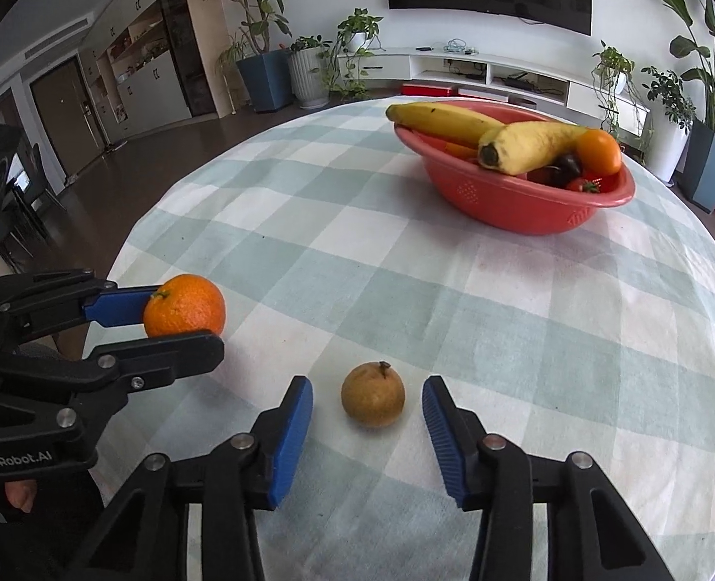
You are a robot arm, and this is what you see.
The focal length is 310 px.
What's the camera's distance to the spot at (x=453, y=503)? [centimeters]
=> 9.6 centimeters
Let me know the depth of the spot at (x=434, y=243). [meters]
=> 0.195 meters
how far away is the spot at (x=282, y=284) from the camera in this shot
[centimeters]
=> 18.7 centimeters
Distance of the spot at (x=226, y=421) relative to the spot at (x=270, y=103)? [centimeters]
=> 255.2 centimeters
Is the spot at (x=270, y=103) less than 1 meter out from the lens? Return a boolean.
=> False
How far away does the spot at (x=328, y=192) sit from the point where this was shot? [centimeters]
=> 25.1 centimeters
